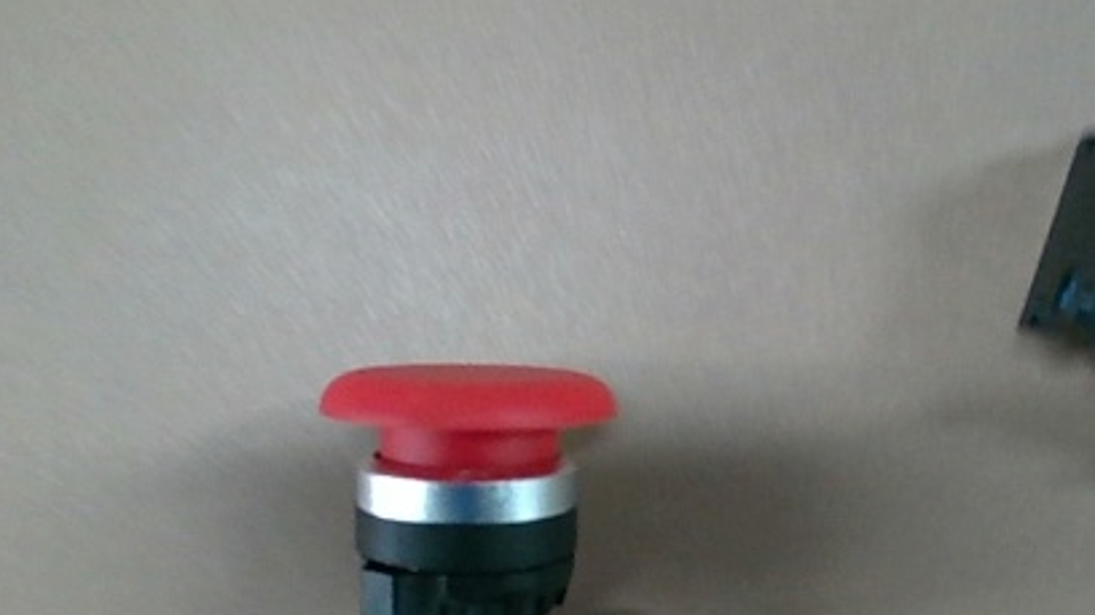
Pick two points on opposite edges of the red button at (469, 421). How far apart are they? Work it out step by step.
True span ≈ 3.3 cm
Opposite edges: (360, 421), (597, 421)
Span in the image = 597 - 360 = 237 px
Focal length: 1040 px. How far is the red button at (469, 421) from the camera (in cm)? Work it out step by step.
Depth = focal length × true span / span in the image = 1040 × 3.3 / 237 = 14.5 cm
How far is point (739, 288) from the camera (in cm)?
16.1
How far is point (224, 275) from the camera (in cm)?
16.2
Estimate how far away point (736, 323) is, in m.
0.161
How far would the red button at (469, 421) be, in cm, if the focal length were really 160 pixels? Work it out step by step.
Depth = focal length × true span / span in the image = 160 × 3.3 / 237 = 2.2 cm
